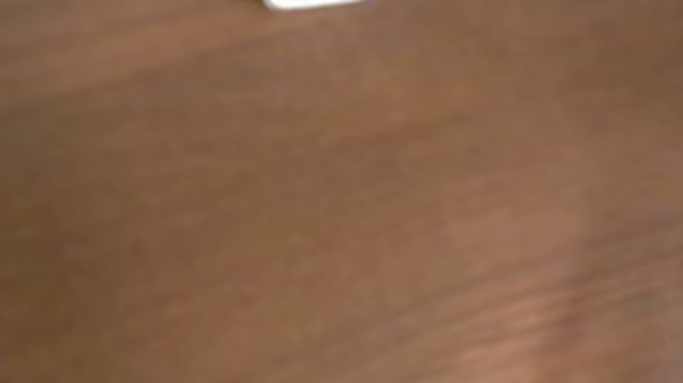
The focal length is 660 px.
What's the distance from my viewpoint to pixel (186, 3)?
About 51.4 cm
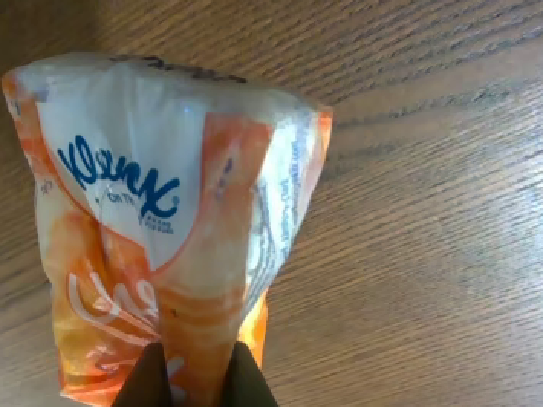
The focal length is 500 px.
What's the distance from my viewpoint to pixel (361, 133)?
About 16.3 cm
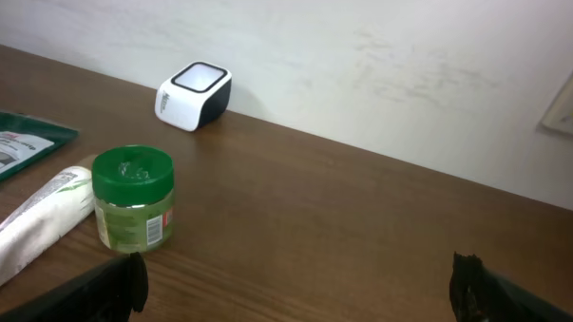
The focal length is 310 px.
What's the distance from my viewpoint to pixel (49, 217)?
About 25.9 cm
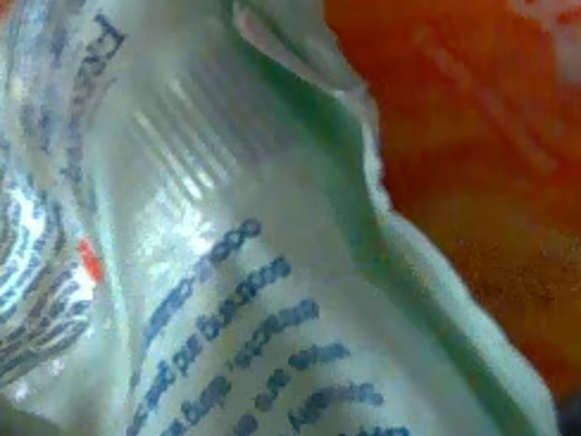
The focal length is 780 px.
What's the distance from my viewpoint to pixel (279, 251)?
About 6.7 cm
